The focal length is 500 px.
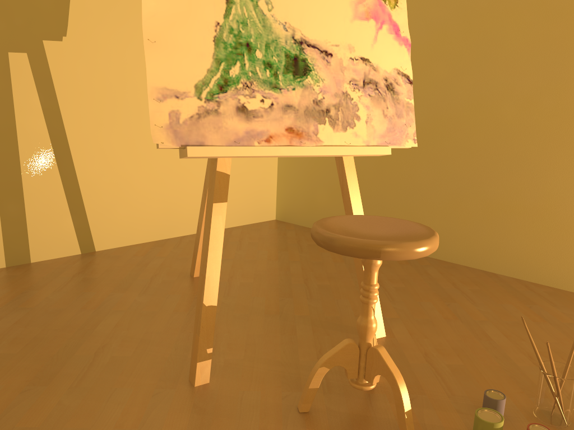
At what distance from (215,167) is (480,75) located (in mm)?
1865

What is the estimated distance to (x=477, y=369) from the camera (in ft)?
5.67

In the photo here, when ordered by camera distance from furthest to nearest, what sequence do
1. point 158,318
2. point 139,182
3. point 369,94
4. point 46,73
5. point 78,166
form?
1. point 139,182
2. point 78,166
3. point 46,73
4. point 158,318
5. point 369,94

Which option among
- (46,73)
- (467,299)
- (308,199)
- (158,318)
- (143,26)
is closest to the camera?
(143,26)

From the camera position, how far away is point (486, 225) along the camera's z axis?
9.31ft

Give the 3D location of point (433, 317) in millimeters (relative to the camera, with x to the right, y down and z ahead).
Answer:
(638, 447, 2172)

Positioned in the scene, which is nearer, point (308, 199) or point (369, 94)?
point (369, 94)

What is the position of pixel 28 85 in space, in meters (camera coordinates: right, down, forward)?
(-1.31, -0.66, 2.53)

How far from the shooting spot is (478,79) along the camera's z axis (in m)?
2.77

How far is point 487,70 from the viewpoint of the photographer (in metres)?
2.73

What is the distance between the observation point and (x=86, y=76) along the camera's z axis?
8.95ft

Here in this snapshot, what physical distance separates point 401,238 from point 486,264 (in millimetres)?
1773

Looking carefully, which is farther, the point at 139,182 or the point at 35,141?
the point at 139,182

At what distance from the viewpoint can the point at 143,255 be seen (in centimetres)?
291

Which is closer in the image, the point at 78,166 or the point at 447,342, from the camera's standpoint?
the point at 447,342

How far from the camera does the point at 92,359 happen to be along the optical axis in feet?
5.55

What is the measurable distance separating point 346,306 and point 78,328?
113 cm

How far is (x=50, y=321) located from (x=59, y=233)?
91 cm

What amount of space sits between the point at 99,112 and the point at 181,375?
1.79m

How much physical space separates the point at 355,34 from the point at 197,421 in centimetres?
140

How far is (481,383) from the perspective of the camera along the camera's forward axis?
164 centimetres

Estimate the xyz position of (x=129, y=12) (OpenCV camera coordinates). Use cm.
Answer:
(-90, -116, 285)

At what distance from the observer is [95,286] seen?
237cm
